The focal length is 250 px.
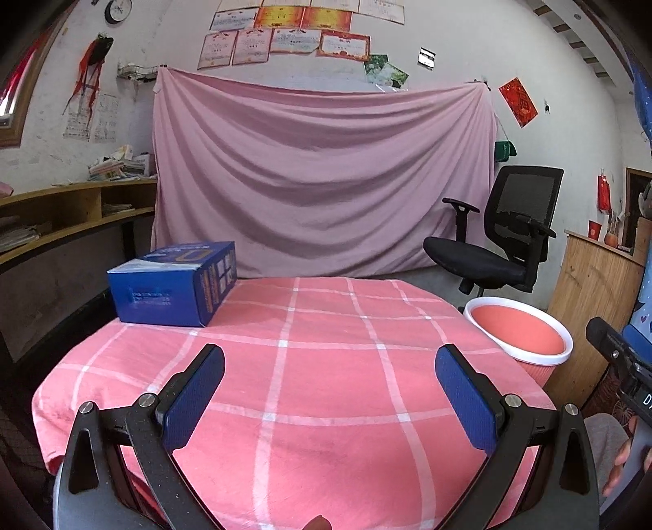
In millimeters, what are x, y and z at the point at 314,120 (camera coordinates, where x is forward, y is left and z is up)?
(1005, 57, 720)

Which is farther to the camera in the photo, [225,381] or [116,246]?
[116,246]

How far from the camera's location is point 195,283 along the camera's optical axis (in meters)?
0.255

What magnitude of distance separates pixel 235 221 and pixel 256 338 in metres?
0.965

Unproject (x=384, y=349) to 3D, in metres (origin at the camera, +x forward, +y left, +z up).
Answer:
(0.261, -0.062, -0.081)

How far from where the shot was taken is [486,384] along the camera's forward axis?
7.0 cm

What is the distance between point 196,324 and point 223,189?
94.9cm

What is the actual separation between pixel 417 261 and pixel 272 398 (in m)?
1.217

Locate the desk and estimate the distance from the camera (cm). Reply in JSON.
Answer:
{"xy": [326, 391], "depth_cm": 19.9}

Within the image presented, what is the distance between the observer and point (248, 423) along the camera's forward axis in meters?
0.154

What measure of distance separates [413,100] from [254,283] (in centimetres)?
123.5

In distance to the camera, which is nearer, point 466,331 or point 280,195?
point 466,331

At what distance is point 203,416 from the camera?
0.151 metres

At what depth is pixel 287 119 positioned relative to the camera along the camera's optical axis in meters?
0.991

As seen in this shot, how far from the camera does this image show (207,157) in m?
0.978

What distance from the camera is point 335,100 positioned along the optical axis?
98.5 centimetres

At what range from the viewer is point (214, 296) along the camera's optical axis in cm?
31.3

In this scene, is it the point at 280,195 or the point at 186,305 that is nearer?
the point at 186,305
